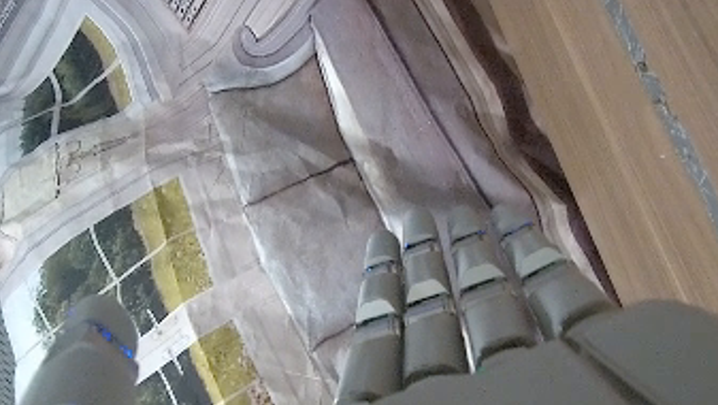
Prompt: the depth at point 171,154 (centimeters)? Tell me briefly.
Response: Point 171,154 is at a depth of 64.7 cm.

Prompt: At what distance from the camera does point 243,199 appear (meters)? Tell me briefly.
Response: Point 243,199 lies at roughly 0.599 m from the camera.

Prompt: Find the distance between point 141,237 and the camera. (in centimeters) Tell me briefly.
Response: The range from the camera to point 141,237 is 60.4 cm.

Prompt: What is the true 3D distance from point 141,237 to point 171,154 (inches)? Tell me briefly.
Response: Point 141,237 and point 171,154 are 4.3 in apart.

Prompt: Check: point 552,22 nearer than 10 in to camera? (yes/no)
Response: no

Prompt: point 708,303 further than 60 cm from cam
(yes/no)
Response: no

